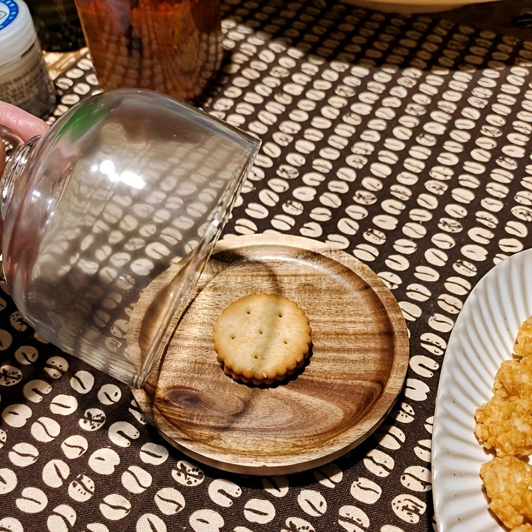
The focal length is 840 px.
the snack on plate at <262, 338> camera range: 38.9 cm
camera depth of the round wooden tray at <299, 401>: 37.6 cm
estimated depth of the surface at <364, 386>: 37.8 cm
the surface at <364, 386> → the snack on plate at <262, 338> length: 5.1 cm
